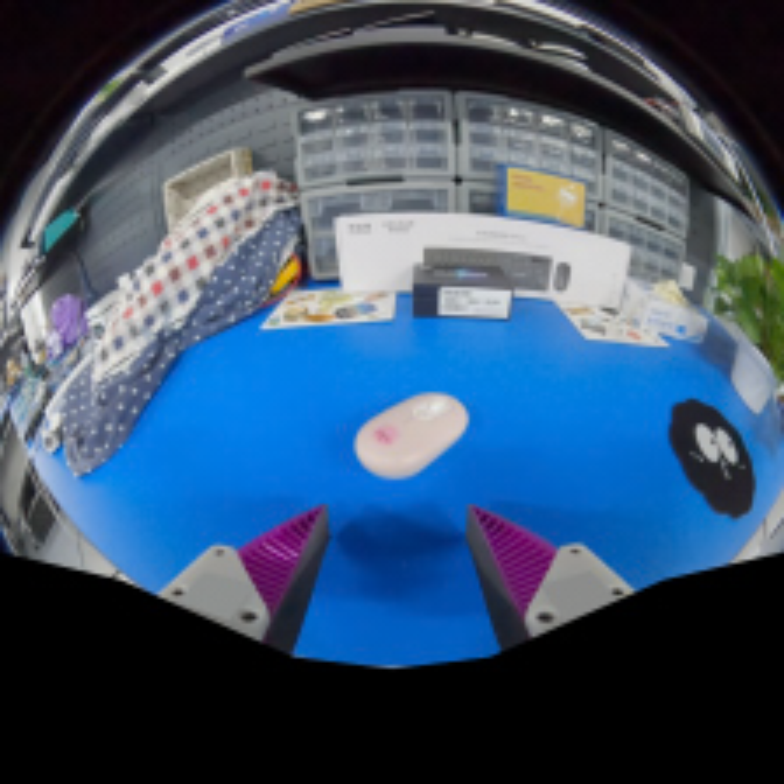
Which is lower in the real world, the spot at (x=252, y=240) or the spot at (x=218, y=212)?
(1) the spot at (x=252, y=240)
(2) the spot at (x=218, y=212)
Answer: (1)
